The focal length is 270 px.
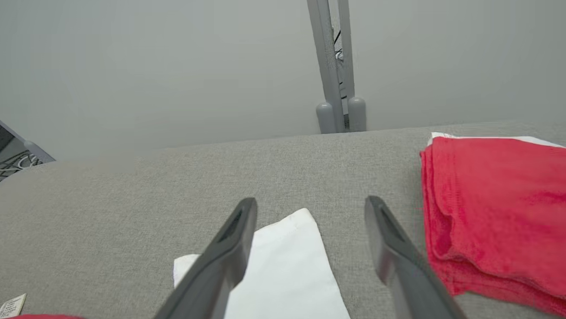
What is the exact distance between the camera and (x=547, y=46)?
425 millimetres

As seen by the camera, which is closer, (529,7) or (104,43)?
(529,7)

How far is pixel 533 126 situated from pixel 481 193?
187 mm

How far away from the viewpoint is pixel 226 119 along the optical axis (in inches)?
27.01

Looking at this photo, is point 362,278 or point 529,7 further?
point 529,7

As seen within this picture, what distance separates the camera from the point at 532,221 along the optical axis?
15.4cm

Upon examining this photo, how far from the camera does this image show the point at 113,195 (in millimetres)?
382

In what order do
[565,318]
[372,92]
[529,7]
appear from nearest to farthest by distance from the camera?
[565,318], [529,7], [372,92]

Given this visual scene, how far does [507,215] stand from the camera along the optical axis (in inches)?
6.34

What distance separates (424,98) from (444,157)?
1.280 feet

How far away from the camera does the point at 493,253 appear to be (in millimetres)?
151

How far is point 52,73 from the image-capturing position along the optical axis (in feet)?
2.25

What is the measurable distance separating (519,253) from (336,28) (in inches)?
18.21

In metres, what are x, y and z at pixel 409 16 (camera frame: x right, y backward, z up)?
(0.216, -0.454, 0.244)

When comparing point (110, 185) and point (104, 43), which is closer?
point (110, 185)

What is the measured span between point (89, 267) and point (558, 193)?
0.43m

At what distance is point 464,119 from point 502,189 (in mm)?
463

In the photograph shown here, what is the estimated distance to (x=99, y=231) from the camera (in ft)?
1.08

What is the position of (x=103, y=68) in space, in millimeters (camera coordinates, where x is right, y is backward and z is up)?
(-402, -647, 203)

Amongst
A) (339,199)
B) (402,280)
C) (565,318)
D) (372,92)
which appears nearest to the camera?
(402,280)

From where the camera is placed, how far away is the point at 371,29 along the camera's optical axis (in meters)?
0.48

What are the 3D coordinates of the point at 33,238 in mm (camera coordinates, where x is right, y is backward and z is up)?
(-332, -365, -106)

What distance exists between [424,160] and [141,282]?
285 mm
